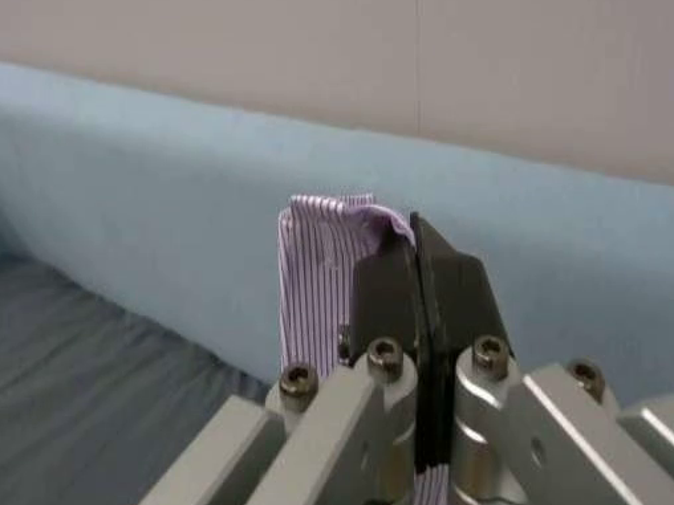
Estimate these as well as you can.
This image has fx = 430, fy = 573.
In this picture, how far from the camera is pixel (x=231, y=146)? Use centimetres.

About 69.5 centimetres from the camera.

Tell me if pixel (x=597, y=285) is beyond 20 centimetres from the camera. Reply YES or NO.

YES

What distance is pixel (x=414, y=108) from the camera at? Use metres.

Pixel (x=414, y=108) sits about 0.612 metres away.

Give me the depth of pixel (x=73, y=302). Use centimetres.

That's 105.5 centimetres.

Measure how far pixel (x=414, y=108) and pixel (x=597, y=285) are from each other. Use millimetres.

I'd say 299 millimetres.

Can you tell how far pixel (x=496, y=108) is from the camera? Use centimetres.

Depth: 55.2 centimetres.

